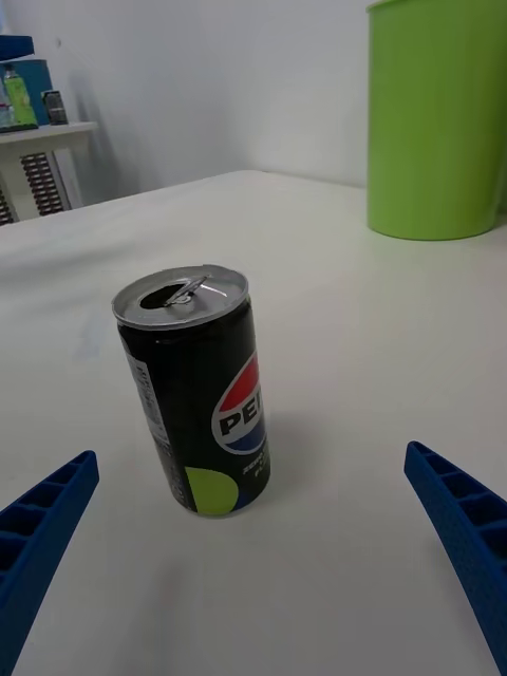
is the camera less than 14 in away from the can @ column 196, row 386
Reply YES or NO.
YES
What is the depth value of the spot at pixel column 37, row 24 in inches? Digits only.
77.6
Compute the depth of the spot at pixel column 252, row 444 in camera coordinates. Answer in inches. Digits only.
7.0
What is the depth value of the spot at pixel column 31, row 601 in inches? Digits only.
3.7
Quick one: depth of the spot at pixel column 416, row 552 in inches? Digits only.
6.5
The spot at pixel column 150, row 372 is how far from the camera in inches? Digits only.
5.8
